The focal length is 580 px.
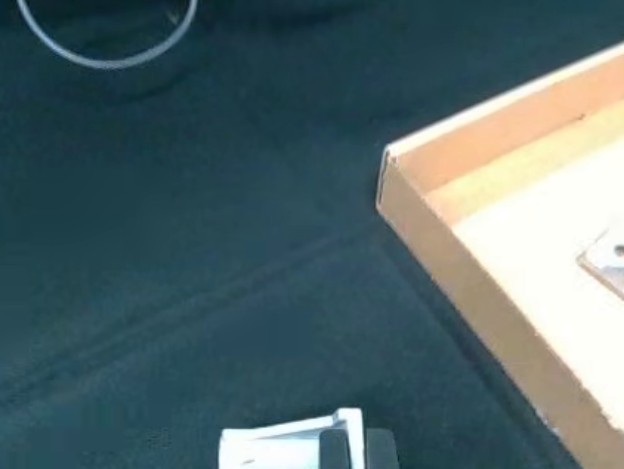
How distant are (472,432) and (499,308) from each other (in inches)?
1.89

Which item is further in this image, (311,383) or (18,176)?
(18,176)

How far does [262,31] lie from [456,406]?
236mm

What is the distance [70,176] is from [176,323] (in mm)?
97

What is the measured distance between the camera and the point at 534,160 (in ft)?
0.96

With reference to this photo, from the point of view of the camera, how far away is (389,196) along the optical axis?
0.26 m

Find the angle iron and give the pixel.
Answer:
(277, 466)

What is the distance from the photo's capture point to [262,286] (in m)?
0.25

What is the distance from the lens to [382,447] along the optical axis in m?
0.15

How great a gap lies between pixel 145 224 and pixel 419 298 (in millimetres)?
127

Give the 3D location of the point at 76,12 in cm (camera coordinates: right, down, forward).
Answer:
(-14.0, -13.2, 34.6)

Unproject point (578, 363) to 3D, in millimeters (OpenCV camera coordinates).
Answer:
(108, 52, 233)

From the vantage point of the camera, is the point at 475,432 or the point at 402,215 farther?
the point at 402,215

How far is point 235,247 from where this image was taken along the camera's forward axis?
259mm

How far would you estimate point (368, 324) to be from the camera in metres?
0.24

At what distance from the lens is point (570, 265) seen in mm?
259

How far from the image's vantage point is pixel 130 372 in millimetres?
226

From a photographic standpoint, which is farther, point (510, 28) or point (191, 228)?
point (510, 28)

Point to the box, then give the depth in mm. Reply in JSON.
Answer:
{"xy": [550, 372], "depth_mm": 202}
